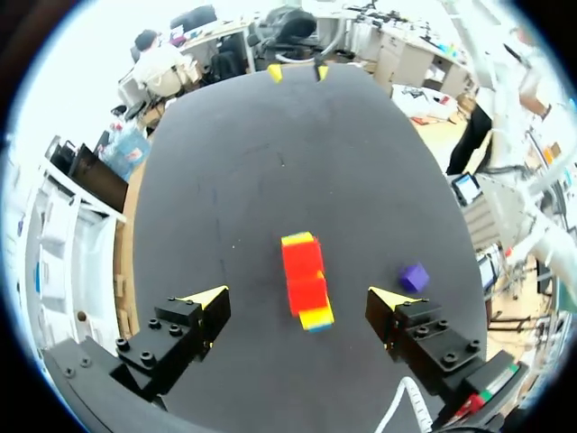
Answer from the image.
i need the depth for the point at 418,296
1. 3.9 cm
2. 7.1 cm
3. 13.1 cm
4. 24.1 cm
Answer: 4. 24.1 cm
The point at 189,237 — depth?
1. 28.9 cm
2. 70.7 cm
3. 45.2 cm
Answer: 1. 28.9 cm
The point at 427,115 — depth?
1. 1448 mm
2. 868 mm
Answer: 1. 1448 mm
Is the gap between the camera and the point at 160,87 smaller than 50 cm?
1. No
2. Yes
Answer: 1. No
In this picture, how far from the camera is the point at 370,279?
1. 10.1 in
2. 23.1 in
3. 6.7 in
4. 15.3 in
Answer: 1. 10.1 in
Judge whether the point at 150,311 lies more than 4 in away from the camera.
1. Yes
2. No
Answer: 1. Yes
